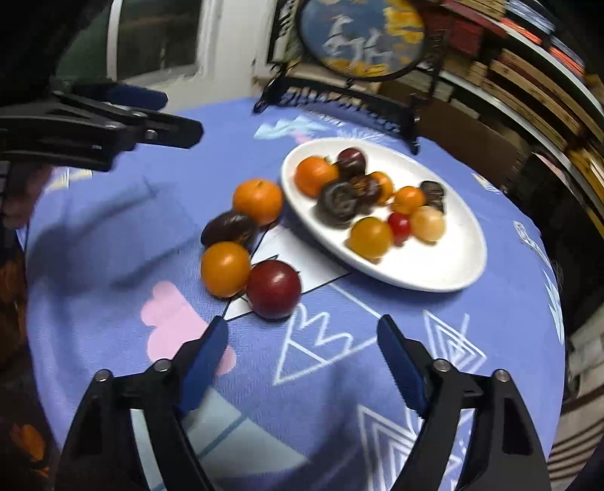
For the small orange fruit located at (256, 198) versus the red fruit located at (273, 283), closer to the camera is the red fruit.
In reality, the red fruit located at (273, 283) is 4 centimeters wide.
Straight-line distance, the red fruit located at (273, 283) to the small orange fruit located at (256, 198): 9 centimeters.
